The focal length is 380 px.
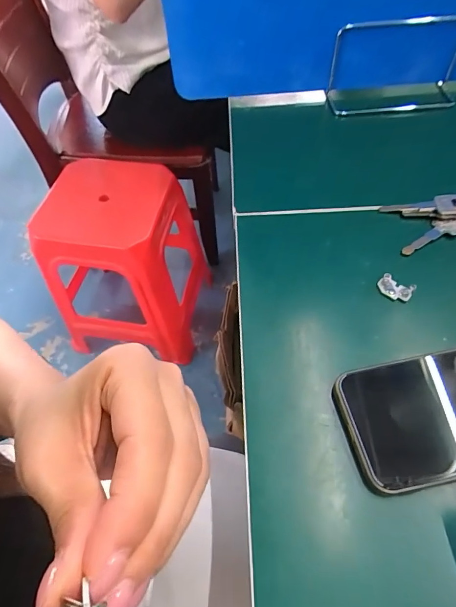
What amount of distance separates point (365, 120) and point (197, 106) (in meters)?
0.431

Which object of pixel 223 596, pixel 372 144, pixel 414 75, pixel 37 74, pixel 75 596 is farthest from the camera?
pixel 37 74

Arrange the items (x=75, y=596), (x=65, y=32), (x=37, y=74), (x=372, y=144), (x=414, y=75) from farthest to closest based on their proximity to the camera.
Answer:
1. (x=37, y=74)
2. (x=65, y=32)
3. (x=372, y=144)
4. (x=414, y=75)
5. (x=75, y=596)

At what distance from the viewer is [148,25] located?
0.825 metres

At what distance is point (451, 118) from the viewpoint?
0.491 m

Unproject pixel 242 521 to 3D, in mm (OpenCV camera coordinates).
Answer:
(14, 218, 377)

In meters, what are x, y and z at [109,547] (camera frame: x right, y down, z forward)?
(-0.033, 0.068, 0.105)

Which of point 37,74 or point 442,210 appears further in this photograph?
point 37,74

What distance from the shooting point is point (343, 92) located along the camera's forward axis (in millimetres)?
483

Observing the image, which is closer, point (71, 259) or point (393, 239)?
point (393, 239)

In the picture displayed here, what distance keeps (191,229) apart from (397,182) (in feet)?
2.098

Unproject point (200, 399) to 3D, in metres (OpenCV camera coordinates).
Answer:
(-0.074, 0.258, 1.014)

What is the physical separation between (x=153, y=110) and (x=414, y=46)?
570mm

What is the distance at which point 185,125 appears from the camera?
84.8 cm

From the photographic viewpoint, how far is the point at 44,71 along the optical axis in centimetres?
107.0

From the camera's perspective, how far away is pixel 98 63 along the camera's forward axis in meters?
0.780

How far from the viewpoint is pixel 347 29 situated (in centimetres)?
42.2

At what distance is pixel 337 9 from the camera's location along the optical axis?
45.5cm

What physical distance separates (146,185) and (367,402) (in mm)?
634

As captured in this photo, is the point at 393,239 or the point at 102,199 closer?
the point at 393,239

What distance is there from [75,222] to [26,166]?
129.9 centimetres

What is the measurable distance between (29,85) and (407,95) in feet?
3.467

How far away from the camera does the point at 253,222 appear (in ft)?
1.219
